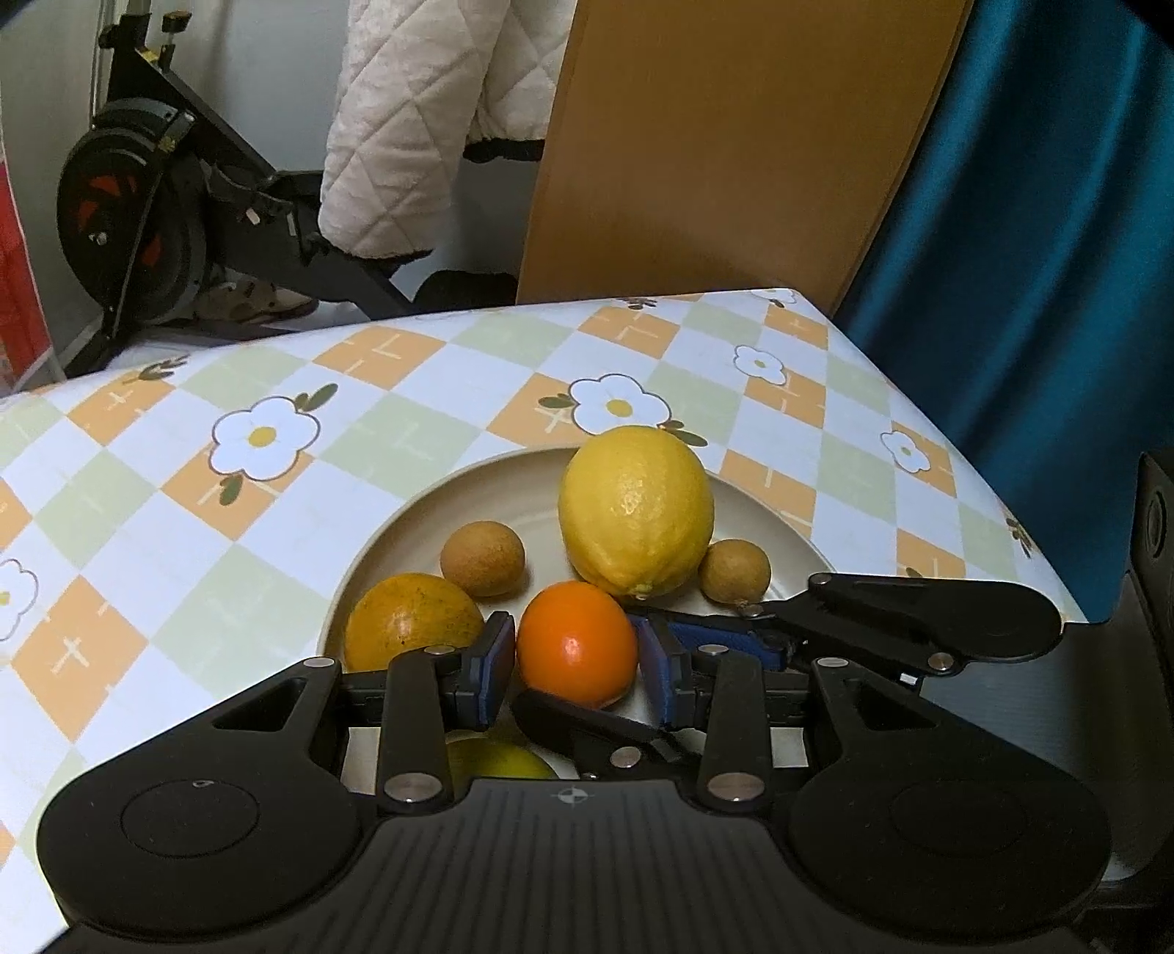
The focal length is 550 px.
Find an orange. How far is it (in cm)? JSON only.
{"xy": [577, 641], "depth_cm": 14.6}
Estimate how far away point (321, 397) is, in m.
0.251
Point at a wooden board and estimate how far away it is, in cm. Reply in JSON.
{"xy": [727, 144], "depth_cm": 37.8}
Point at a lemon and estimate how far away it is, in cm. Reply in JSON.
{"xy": [633, 494], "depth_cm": 17.6}
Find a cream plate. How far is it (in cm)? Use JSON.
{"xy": [515, 488], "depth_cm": 21.0}
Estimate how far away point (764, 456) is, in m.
0.284
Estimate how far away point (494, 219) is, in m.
1.037
